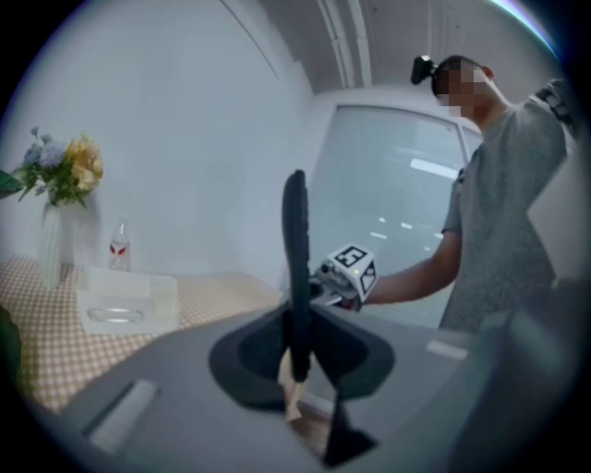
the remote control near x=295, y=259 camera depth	9.5 cm
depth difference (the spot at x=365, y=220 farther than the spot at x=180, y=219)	24.9 cm
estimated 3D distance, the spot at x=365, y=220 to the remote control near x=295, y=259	78.1 cm
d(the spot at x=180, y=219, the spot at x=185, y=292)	31.4 cm
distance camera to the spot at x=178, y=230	51.2 cm
